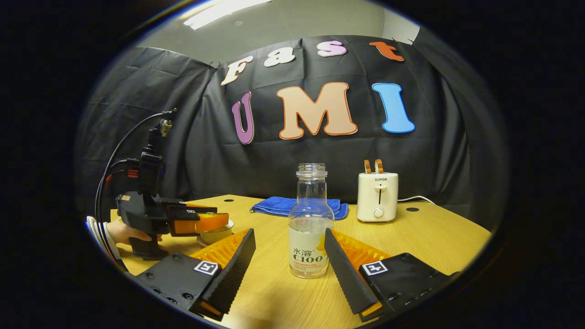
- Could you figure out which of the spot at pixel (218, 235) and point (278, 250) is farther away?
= point (278, 250)
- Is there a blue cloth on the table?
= Yes, a blue cloth is lying on the table.
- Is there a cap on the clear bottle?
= No, it's uncapped.
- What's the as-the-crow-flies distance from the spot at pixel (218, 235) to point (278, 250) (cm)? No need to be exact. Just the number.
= 13
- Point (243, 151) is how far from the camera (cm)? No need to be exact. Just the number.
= 80
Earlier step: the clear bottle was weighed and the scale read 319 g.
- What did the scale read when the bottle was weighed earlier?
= 319 g
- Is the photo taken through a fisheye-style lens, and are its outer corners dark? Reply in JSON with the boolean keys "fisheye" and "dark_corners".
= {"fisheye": true, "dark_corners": true}
